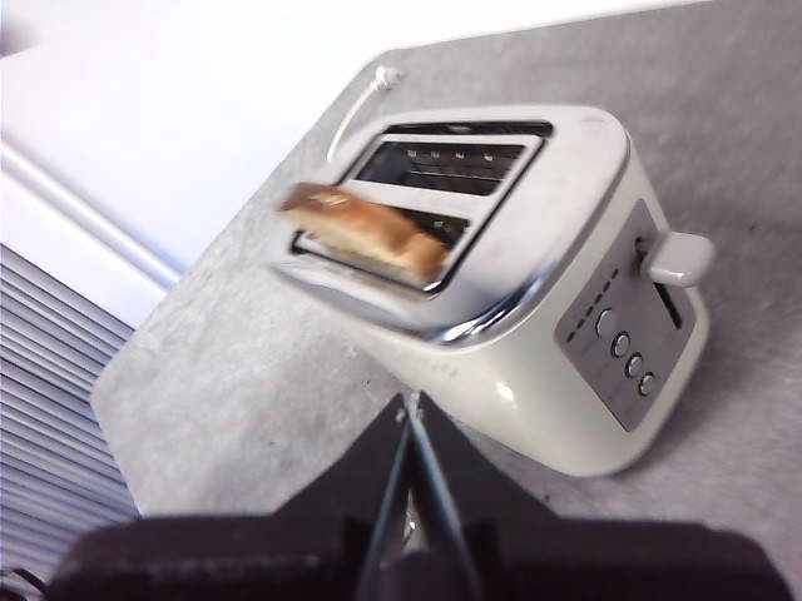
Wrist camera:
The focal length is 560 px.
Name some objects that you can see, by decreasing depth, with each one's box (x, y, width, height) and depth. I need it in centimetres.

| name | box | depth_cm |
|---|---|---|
| bread slice | [279, 183, 170, 101] | 30.7 |
| cream toaster | [271, 105, 443, 371] | 25.4 |

